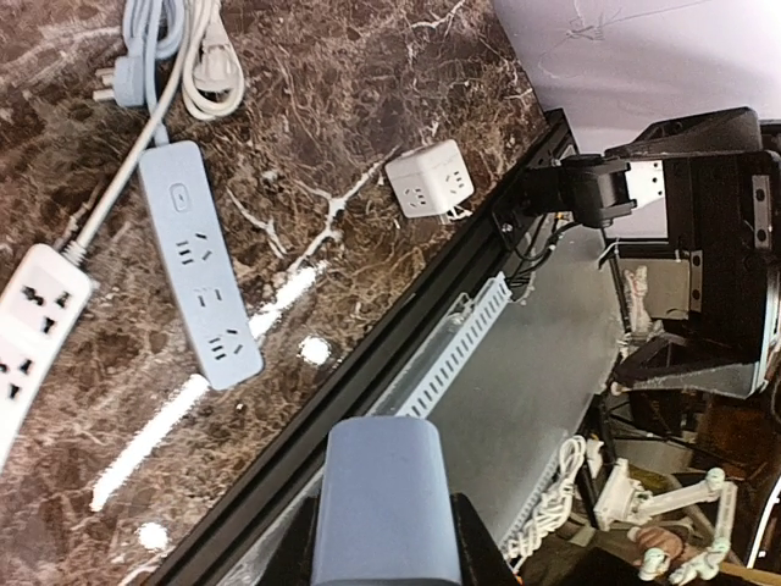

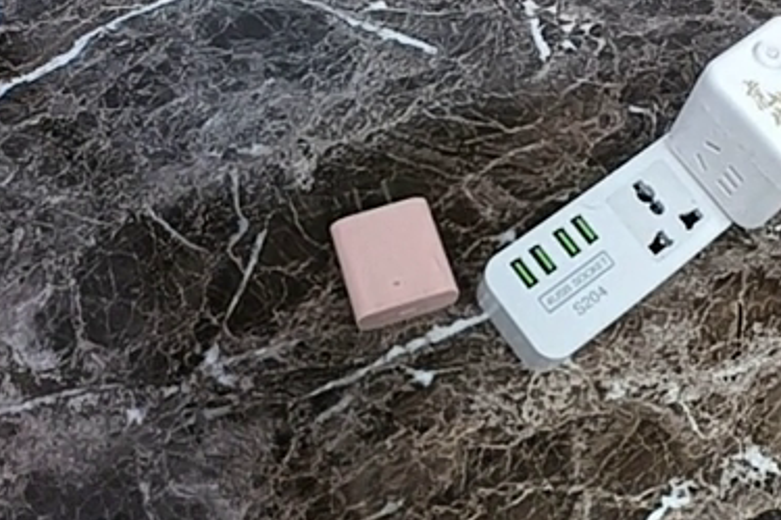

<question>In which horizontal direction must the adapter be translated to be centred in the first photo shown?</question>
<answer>right</answer>
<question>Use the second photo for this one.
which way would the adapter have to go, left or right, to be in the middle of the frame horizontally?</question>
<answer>left</answer>
